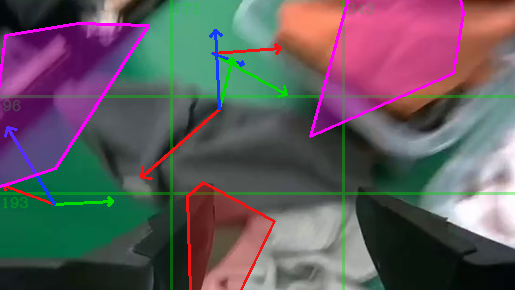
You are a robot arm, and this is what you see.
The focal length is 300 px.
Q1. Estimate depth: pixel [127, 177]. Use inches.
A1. about 17.6 inches

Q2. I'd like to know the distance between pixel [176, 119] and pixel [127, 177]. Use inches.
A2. about 4.7 inches

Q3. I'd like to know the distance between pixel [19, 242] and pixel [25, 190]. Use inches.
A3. about 3.7 inches

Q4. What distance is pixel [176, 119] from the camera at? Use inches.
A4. about 17.0 inches

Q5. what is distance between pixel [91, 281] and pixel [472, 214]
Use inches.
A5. about 14.4 inches

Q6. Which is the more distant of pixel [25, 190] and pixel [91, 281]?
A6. pixel [25, 190]

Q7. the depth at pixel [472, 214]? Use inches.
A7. about 12.0 inches

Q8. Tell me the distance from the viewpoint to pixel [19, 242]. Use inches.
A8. about 19.1 inches

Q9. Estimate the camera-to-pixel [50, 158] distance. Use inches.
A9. about 21.4 inches

